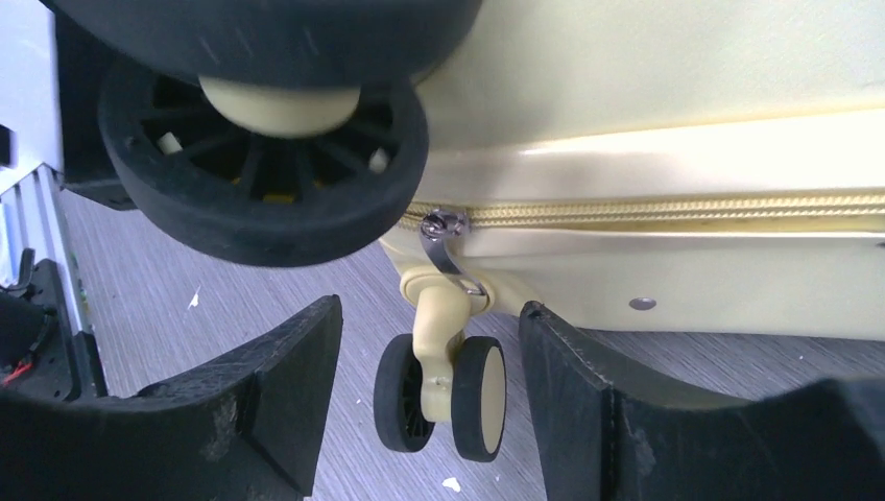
(1) Is the claim 'the zipper located at (850, 211) is nearer the camera than the twin caster wheel located at (477, 406)' true?
Solution: Yes.
(2) Does the twin caster wheel located at (477, 406) fall short of being as close to the camera as the zipper located at (850, 211)?
Solution: Yes.
(3) In a horizontally mirrored copy of this shot, the zipper located at (850, 211) sits on which side of the twin caster wheel located at (477, 406), left or right?
Solution: Left.
(4) To wedge a folded napkin into the gap between the zipper located at (850, 211) and the twin caster wheel located at (477, 406), which side of the zipper located at (850, 211) should it go against, from the camera's view: left or right?
Solution: Left.
